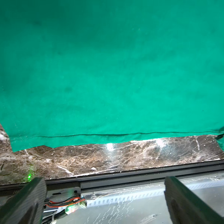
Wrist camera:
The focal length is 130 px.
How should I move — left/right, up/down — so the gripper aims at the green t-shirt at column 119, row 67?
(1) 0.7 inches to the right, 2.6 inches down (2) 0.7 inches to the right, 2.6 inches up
2
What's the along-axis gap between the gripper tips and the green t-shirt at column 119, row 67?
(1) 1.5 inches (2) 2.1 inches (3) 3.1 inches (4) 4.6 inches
3
